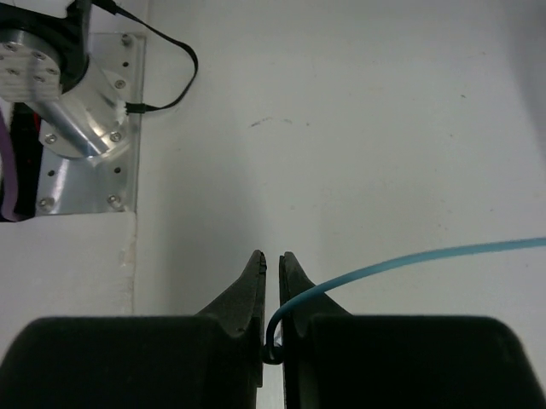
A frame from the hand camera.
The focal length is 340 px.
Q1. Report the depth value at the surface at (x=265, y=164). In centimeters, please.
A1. 33.0 centimeters

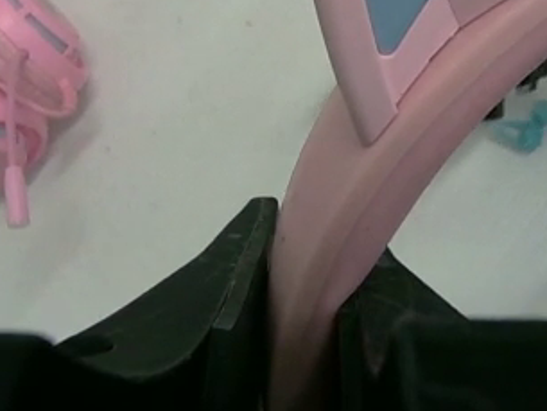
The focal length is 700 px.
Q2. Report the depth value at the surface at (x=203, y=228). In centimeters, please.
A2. 49.3 centimeters

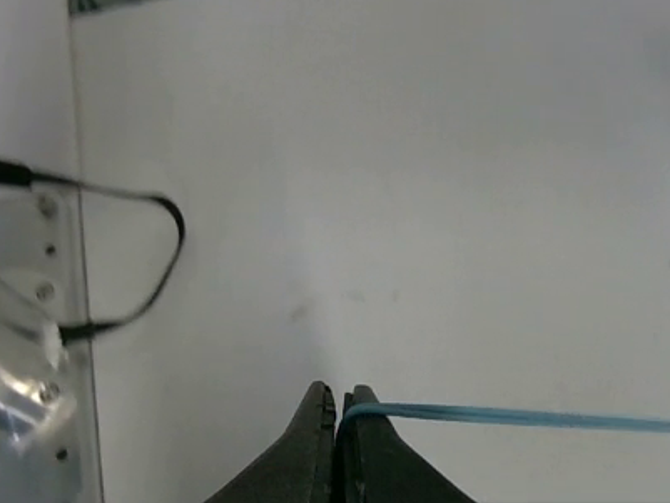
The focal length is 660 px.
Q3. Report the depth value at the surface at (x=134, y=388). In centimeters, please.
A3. 34.9 centimeters

